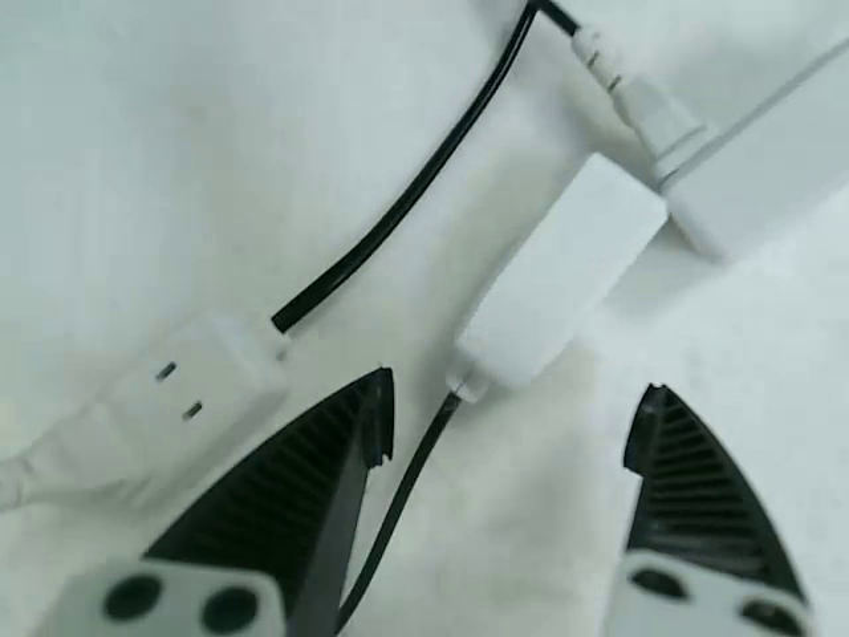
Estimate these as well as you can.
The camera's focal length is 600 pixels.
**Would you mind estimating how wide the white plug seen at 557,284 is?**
2cm

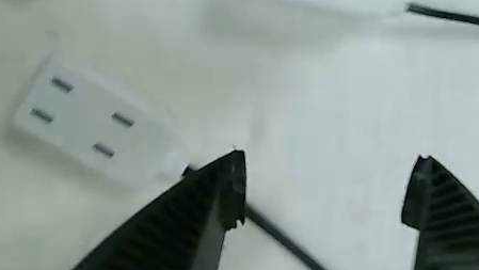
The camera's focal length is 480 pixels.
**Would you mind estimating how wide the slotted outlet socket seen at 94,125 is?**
3cm

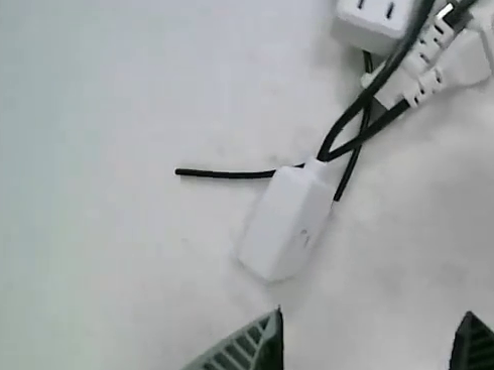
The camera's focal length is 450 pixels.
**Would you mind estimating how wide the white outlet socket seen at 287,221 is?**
3cm

